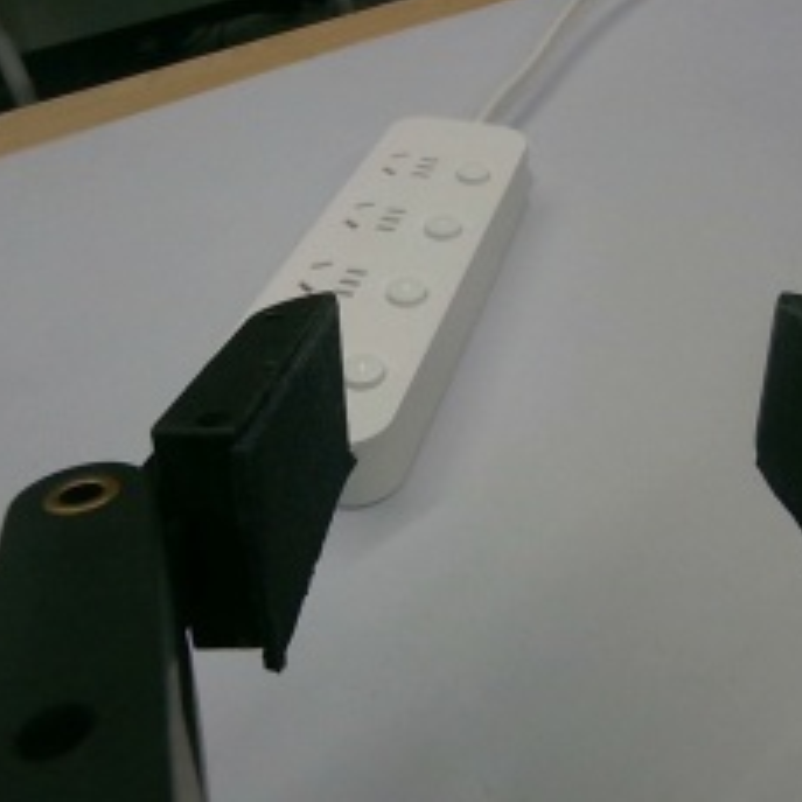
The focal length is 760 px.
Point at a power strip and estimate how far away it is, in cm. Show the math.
Pixel: (404, 243)
Endpoints: (291, 254), (466, 334)
Apparent size = sqrt((466 - 291)**2 + (334 - 254)**2) = 192 px
Actual size ~ 7.4 cm
Distance from the camera = focal length * actual size / apparent size = 760 * 7.4 / 192 = 29.3 cm
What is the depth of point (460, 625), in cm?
22.0
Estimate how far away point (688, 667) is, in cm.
21.1
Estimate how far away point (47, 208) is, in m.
0.374
